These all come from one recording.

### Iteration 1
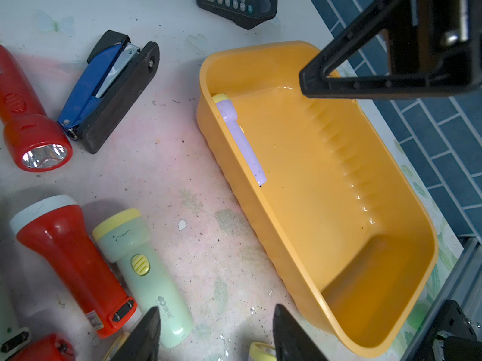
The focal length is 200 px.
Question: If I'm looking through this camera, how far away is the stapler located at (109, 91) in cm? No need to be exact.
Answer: 21 cm


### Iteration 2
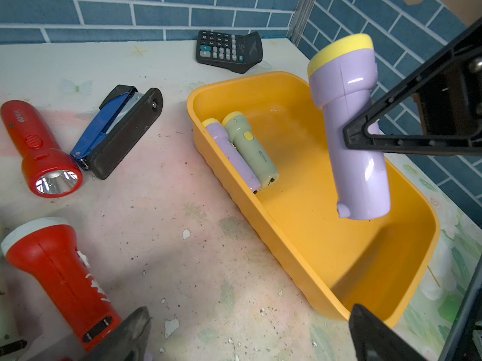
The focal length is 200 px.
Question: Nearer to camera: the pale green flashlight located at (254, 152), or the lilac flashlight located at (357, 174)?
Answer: the lilac flashlight

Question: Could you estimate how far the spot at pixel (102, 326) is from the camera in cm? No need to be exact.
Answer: 16 cm

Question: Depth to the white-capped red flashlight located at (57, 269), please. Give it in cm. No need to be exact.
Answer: 18 cm

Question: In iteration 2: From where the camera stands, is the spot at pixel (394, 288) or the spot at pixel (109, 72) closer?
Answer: the spot at pixel (394, 288)

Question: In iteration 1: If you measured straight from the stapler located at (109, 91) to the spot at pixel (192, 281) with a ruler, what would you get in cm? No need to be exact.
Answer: 22 cm


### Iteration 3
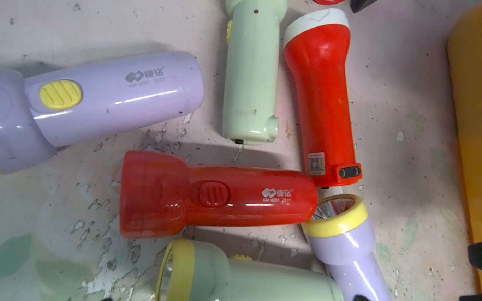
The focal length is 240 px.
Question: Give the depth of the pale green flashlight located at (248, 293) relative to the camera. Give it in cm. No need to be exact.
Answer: 13 cm

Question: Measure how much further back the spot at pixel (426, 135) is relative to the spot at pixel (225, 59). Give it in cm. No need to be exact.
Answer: 7 cm

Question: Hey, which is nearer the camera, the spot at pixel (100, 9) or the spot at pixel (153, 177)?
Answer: the spot at pixel (153, 177)

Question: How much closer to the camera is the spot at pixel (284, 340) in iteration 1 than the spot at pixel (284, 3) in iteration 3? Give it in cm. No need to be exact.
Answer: 10 cm


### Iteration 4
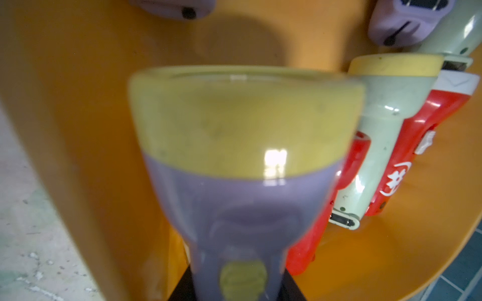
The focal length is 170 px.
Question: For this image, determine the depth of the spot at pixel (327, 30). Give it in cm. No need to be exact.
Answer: 11 cm

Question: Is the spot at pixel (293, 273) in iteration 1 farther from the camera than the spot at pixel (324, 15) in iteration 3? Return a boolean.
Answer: true

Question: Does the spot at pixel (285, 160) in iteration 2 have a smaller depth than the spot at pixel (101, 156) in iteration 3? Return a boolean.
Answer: false

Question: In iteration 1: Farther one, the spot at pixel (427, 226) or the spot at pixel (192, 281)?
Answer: the spot at pixel (427, 226)

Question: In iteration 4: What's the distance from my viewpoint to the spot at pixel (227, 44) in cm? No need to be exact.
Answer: 10 cm

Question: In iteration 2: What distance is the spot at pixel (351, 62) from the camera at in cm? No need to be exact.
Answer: 14 cm

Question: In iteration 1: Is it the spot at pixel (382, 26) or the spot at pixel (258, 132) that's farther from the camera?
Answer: the spot at pixel (258, 132)

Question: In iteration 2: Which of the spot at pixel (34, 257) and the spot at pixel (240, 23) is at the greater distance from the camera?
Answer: the spot at pixel (240, 23)

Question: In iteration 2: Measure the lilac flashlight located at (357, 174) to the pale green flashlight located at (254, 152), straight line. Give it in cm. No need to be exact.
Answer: 17 cm

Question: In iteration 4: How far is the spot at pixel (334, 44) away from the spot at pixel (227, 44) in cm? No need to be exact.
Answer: 7 cm

